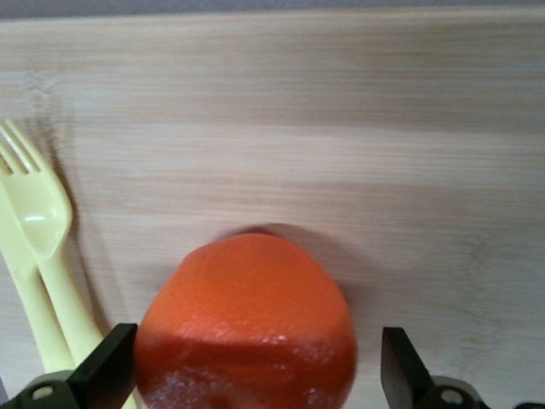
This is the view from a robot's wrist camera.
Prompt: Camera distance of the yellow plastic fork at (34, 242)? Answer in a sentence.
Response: The yellow plastic fork at (34, 242) has a depth from the camera of 6.8 inches.

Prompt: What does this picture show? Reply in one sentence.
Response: A round orange fruit sits between the black jaws of a gripper on a pale wooden surface, with pale yellow plastic cutlery to the left.

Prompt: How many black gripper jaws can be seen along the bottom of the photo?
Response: Two jaws

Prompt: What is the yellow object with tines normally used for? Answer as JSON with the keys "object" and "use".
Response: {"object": "fork", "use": "picking up and eating food"}

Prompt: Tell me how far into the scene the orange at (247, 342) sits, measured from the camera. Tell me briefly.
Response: The depth of the orange at (247, 342) is 4.7 inches.

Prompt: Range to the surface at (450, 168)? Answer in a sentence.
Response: By my estimate, the surface at (450, 168) is 5.3 inches from the camera.

